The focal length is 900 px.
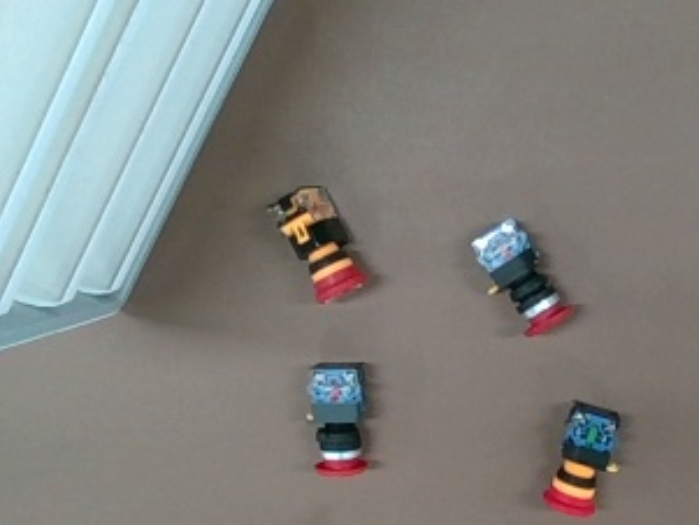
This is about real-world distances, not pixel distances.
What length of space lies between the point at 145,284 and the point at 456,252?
22.4 centimetres

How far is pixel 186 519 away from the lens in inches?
27.09

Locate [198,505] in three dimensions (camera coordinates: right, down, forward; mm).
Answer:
(-111, 181, 685)

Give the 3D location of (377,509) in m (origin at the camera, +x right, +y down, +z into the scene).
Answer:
(0.020, 0.182, 0.658)

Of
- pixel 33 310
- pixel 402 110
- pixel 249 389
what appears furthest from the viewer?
pixel 249 389

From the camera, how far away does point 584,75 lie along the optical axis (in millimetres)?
600

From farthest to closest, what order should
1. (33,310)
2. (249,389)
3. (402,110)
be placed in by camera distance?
(249,389), (402,110), (33,310)

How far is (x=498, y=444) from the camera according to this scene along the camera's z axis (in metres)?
0.64

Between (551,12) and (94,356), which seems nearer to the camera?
(551,12)

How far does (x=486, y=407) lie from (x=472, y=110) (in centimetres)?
20.8

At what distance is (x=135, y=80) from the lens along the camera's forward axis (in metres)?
0.54

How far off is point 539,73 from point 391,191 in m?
0.13

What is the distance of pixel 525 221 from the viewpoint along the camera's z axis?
61.7cm

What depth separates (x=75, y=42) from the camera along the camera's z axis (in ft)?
1.46

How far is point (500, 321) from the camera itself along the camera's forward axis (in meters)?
0.63

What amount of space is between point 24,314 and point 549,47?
368 millimetres

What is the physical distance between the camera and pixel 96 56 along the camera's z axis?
480mm

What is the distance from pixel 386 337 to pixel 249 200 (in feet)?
0.44

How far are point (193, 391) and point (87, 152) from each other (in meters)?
0.21

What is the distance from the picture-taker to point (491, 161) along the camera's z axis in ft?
2.03

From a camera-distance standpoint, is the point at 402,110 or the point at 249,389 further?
the point at 249,389

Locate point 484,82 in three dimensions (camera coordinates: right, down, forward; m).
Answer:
(0.092, -0.121, 0.614)

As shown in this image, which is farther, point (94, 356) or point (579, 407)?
point (94, 356)
